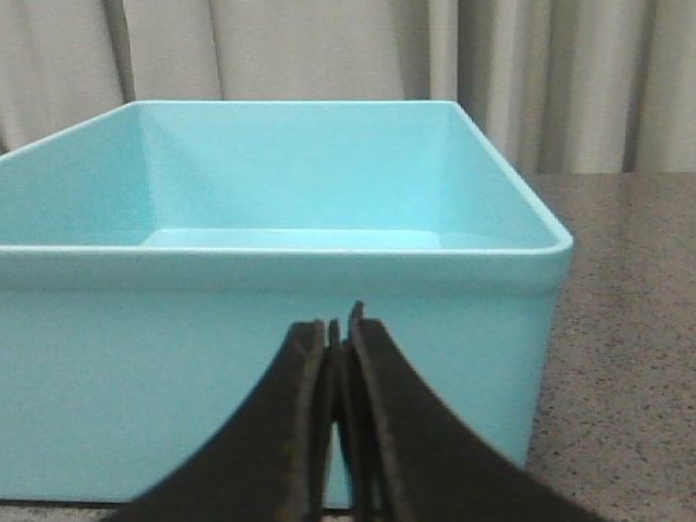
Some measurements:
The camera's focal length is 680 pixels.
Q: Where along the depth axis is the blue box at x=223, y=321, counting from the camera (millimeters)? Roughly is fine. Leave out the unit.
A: 212
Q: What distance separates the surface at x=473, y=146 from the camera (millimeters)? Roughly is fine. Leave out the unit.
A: 375
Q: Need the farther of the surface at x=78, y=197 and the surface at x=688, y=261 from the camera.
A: surface at x=688, y=261
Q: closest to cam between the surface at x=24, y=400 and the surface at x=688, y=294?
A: surface at x=24, y=400
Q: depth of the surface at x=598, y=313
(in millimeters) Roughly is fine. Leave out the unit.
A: 393
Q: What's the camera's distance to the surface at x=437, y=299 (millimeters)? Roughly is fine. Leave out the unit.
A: 206
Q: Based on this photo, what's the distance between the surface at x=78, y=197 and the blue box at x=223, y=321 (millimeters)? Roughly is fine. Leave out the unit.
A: 218
